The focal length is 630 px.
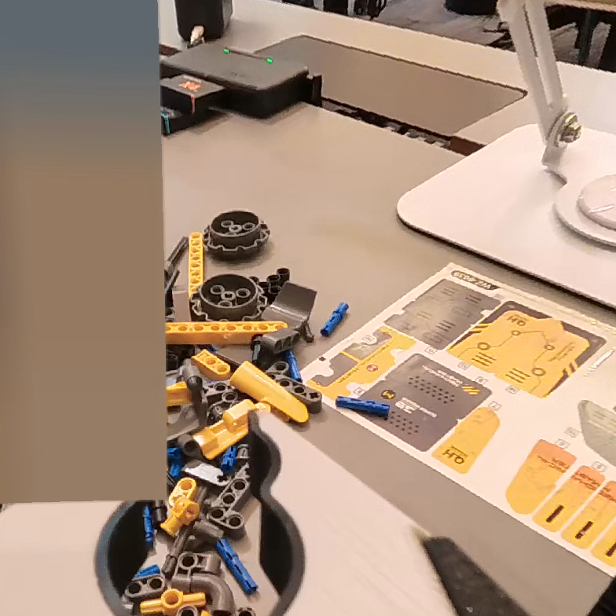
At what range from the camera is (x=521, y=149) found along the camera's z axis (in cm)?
48.8

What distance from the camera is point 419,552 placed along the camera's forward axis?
0.090 meters

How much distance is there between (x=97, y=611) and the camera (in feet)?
0.234

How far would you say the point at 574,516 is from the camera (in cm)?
24.2

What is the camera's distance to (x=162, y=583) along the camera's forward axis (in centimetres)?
20.7
